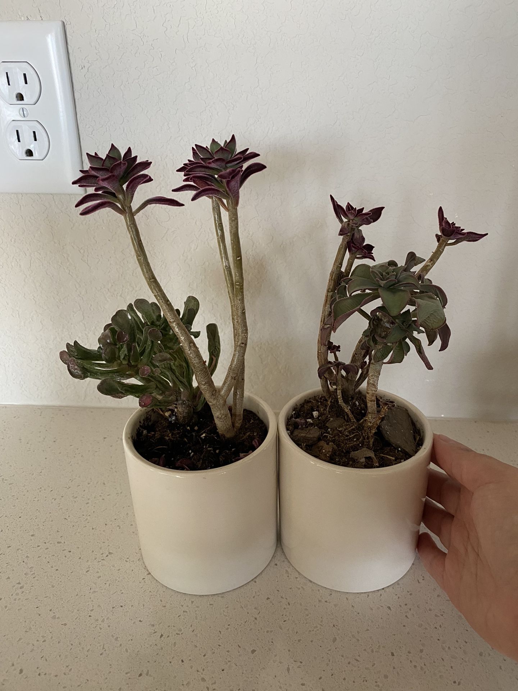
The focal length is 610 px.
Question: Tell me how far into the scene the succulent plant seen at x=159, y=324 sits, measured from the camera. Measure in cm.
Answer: 36.9

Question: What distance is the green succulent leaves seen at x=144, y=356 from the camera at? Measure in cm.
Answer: 34.9

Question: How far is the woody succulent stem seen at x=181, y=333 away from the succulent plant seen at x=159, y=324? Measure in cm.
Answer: 3.9

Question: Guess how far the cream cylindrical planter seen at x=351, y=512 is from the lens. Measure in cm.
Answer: 34.2

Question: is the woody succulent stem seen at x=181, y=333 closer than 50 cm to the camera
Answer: yes

